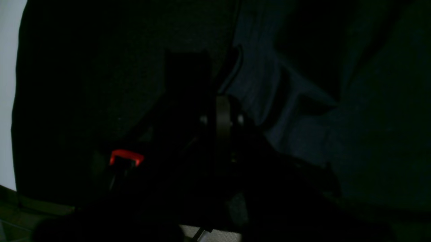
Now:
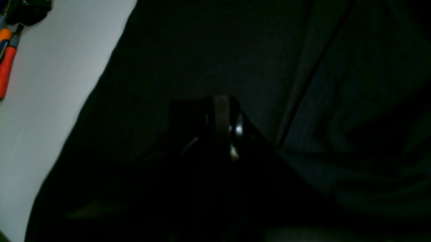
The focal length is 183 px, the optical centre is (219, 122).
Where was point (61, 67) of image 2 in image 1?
out of view
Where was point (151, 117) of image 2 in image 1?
[93, 11]
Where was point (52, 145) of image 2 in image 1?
[10, 79]
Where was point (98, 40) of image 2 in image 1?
out of view
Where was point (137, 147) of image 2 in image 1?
[91, 51]
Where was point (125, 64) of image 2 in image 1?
out of view
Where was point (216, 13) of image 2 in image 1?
out of view
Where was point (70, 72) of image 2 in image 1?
out of view
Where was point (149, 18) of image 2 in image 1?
out of view
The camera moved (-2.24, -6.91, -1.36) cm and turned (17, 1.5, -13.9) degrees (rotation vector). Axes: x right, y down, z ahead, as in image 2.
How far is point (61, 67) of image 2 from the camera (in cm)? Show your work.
In image 1: out of view, so can't triangulate
Depth ≈ 23.0 cm
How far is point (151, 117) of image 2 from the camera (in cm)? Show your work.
In image 1: (93, 11)
Lens distortion: small
Without the rotation = (93, 11) rotated by (-17, -1.5, 13.9) degrees = (125, 51)
Shift in y = 51 - 117 = -66 px
Pixels from centre = 51 - 122 = -71 px
Depth = (focal length · move down - pixels from centre · move ahead) / shift = (183 · (-6.91) - (-71) · (-1.36)) / (-66) = (-1264.53 - 96.56) / (-66) = -1361.09 / (-66) = 20.6 cm
